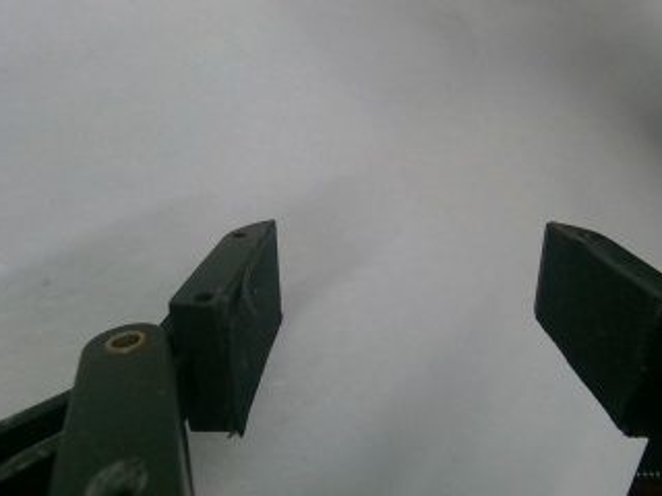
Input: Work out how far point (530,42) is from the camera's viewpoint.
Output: The estimated depth of point (530,42) from the camera is 25.6 cm.
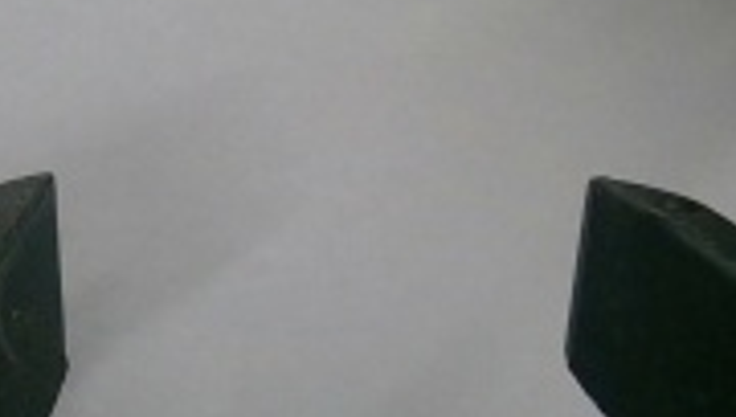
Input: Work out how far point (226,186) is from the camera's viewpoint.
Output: The estimated depth of point (226,186) from the camera is 16.0 cm.
